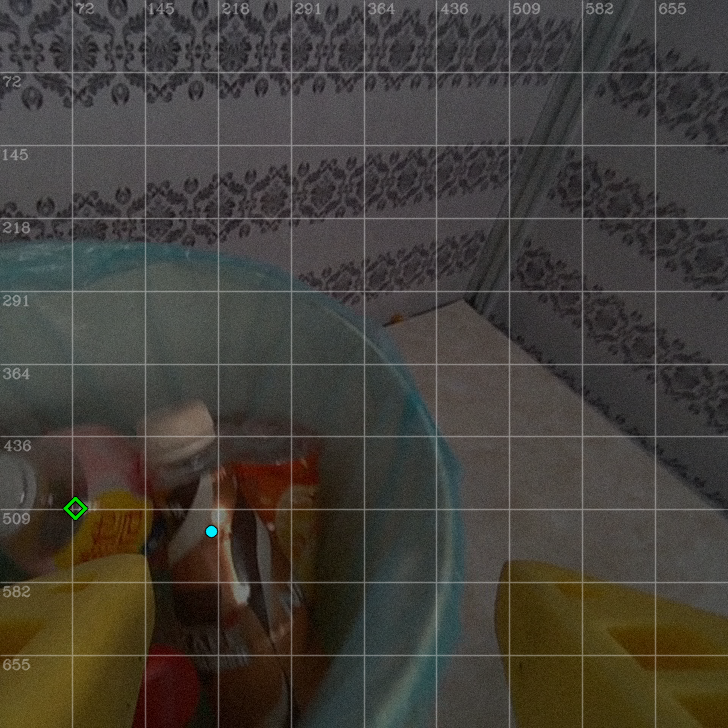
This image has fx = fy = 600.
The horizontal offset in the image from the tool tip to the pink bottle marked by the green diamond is 9.9 cm to the left.
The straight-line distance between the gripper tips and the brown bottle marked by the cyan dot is 16.8 cm.
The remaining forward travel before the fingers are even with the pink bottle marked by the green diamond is 11.8 cm.
